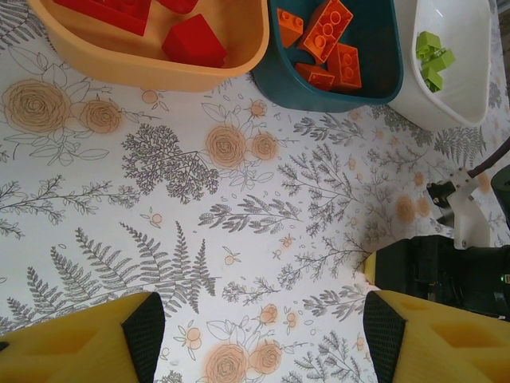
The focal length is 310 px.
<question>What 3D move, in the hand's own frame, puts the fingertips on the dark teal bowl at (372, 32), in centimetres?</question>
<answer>It's 13.1 cm right, 8.3 cm up and 33.5 cm forward in the gripper's frame.</answer>
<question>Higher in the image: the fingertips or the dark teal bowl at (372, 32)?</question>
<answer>The dark teal bowl at (372, 32) is higher in the image.</answer>
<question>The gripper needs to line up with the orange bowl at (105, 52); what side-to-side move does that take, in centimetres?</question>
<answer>It comes to 9.3 cm left.</answer>
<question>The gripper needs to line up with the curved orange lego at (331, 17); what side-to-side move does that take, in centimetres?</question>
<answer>It comes to 8.0 cm right.</answer>
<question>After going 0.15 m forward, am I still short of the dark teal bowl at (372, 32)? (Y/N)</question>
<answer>Y.</answer>
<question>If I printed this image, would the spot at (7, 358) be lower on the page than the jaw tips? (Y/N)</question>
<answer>Y.</answer>
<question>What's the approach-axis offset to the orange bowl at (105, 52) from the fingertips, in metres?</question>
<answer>0.131 m or so.</answer>
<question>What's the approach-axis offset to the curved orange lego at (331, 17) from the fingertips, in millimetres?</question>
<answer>It's 325 mm.</answer>
